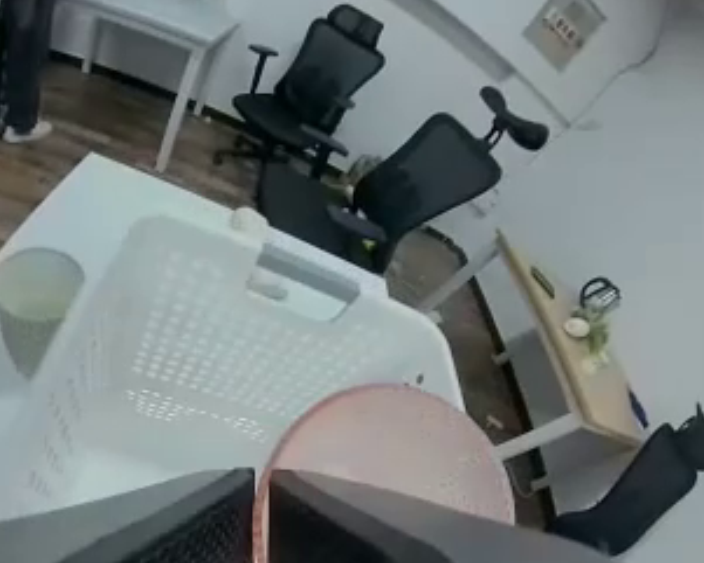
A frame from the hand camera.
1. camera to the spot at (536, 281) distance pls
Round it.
Roughly 162 cm from the viewpoint.
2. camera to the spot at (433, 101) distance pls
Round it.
Roughly 258 cm from the viewpoint.
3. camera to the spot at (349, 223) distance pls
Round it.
Roughly 108 cm from the viewpoint.
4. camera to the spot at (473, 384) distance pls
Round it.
Roughly 225 cm from the viewpoint.
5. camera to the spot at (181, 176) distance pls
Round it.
Roughly 180 cm from the viewpoint.
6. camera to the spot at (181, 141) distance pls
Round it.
Roughly 201 cm from the viewpoint.
